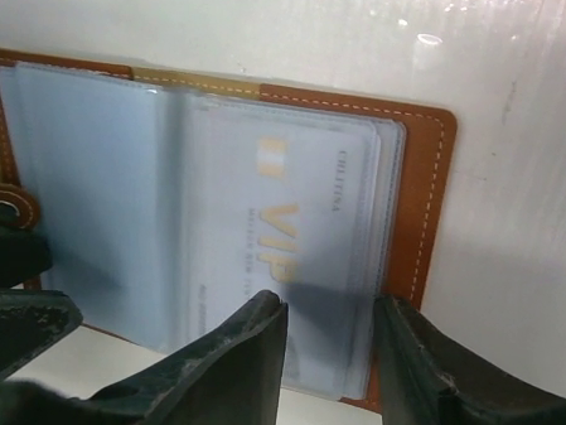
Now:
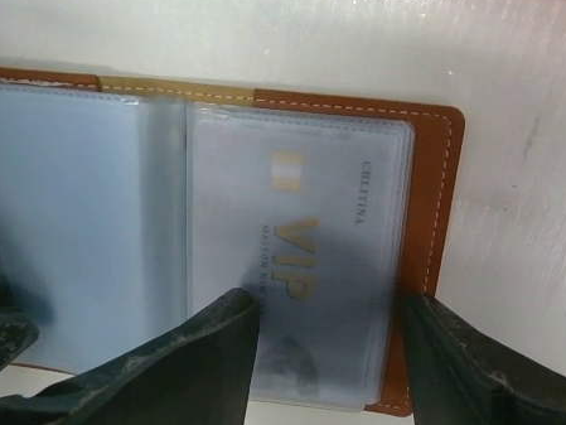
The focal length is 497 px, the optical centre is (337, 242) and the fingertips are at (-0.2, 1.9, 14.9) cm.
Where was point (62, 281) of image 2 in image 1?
[93, 243]
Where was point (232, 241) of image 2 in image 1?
[224, 221]
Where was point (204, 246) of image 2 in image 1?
[203, 224]
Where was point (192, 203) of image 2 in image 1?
[192, 183]
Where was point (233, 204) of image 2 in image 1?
[226, 187]
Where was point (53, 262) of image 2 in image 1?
[88, 227]
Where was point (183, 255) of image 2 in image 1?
[186, 230]
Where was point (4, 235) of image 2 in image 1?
[52, 201]
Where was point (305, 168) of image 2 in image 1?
[287, 155]
